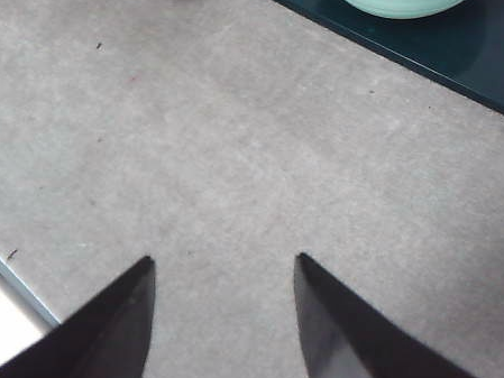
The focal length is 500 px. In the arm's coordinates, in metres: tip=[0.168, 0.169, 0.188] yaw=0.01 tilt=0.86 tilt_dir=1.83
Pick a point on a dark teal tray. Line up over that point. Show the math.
Dark teal tray: at (498, 47)
Where the gripper would land: (308, 340)
Gap right in the image ≈ 0.124 m
Gap up in the image ≈ 0.162 m
Image right, in the arm's axes = (cos(yaw), sin(yaw)) = (cos(0.01), sin(0.01)) = (1.000, 0.010)
Image up, in the arm's axes = (-sin(yaw), cos(yaw)) = (-0.010, 1.000)
Move = gap right * image right + gap up * image up = 0.124 * (1.000, 0.010) + 0.162 * (-0.010, 1.000) = (0.122, 0.163) m
Target = tip + move = (0.168, 0.169) + (0.122, 0.163) = (0.290, 0.332) m
Length of the move = sqrt(0.122^2 + 0.163^2) = 0.204 m
Lined up already (within 0.02 m)? 0.204 >= 0.02, so no
